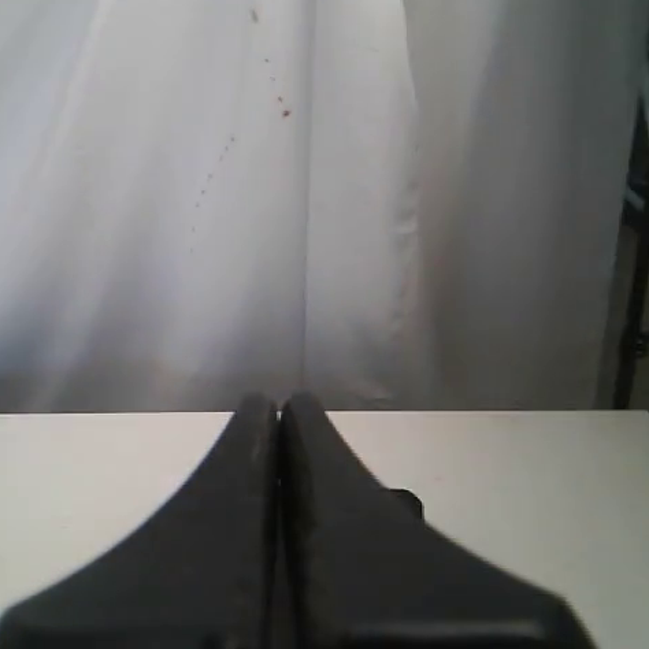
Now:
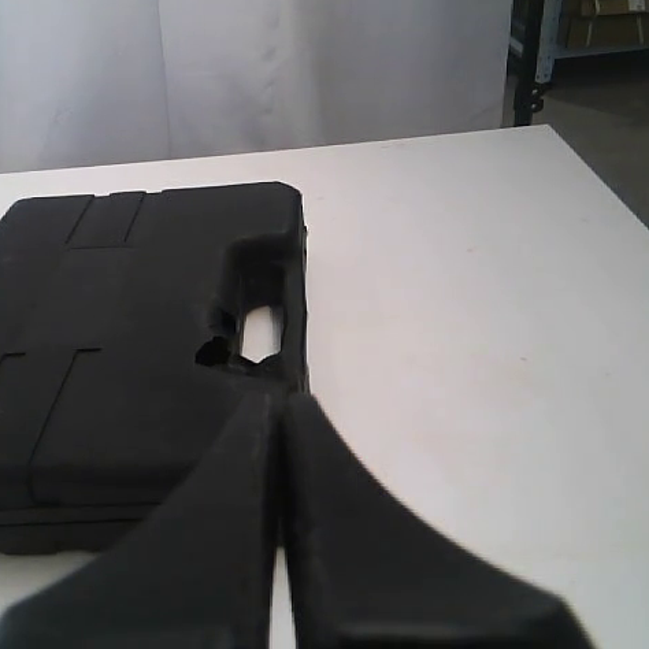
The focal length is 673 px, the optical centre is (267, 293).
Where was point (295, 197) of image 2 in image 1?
[422, 516]
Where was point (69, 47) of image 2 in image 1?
[229, 301]
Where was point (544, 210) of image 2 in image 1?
[644, 526]
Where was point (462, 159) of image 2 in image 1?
[569, 447]
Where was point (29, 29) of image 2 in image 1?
[199, 286]
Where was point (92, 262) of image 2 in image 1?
hidden
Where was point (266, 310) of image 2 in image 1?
hidden
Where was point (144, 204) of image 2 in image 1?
hidden
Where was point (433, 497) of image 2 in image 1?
out of view
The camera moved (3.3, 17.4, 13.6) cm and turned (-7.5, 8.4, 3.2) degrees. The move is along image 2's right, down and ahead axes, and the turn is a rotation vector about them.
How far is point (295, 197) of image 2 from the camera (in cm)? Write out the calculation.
Match in image 1: (422, 516)
Lens distortion: small
Corrected for the turn = (422, 516) rotated by (7.5, -8.4, -3.2) degrees = (326, 412)
Shift in y = 412 - 197 = 215 px
Pixels from centre = 412 - 293 = 119 px
Depth = (focal length * move down - pixels from centre * move ahead) / shift = (673 * 17.4 - 119 * 13.6) / 215 = (11710.2 - 1618.4) / 215 = 10091.8 / 215 = 46.9 cm
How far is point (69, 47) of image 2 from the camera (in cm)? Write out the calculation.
Match in image 1: (229, 301)
Lens distortion: small
Corrected for the turn = (229, 301) rotated by (7.5, -8.4, -3.2) degrees = (126, 217)
Shift in y = 217 - 47 = 170 px
Pixels from centre = 217 - 293 = -76 px
Depth = (focal length * move down - pixels from centre * move ahead) / shift = (673 * 17.4 - (-76) * 13.6) / 170 = (11710.2 - (-1033.6)) / 170 = 12743.8 / 170 = 75.0 cm
